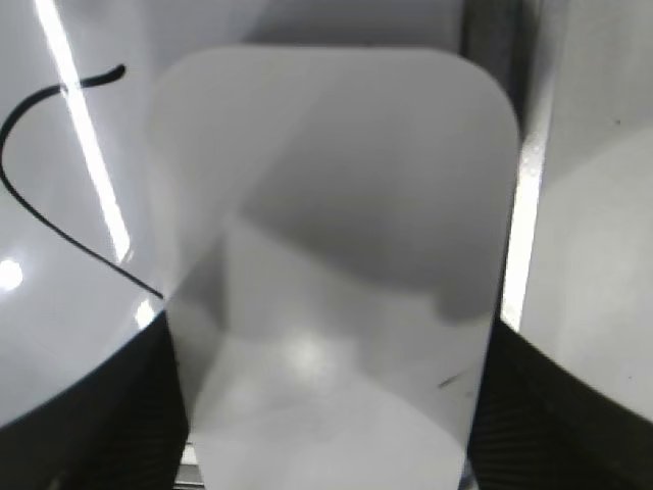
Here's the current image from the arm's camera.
Question: Which sits in front relative to the camera, the eraser at (337, 226) or the point at (104, 203)?
(A) the point at (104, 203)
(B) the eraser at (337, 226)
Answer: (B) the eraser at (337, 226)

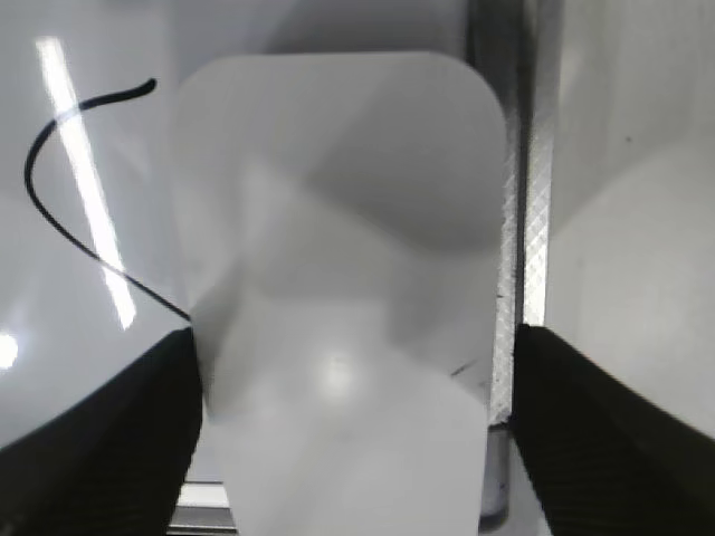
Question: Which sits in front relative to the camera, the point at (511, 518) or the eraser at (335, 258)?
(A) the point at (511, 518)
(B) the eraser at (335, 258)
Answer: (B) the eraser at (335, 258)

